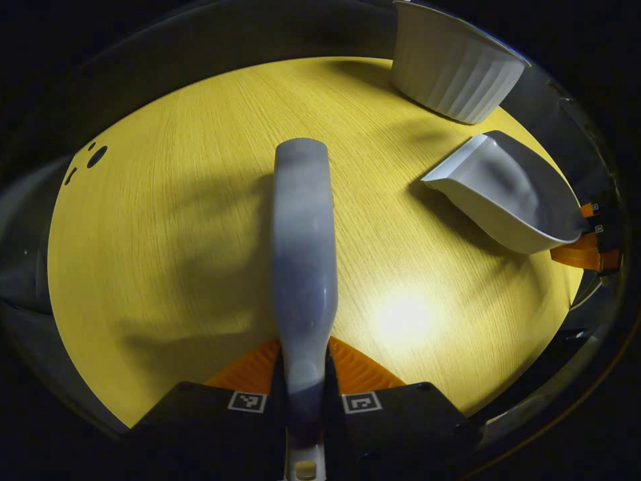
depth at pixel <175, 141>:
6.9 inches.
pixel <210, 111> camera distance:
7.6 inches.
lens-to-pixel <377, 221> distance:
6.2 inches.
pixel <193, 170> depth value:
6.3 inches.
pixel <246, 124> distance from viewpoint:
7.2 inches.
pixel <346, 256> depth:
5.8 inches.
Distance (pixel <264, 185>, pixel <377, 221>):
3.6 inches.
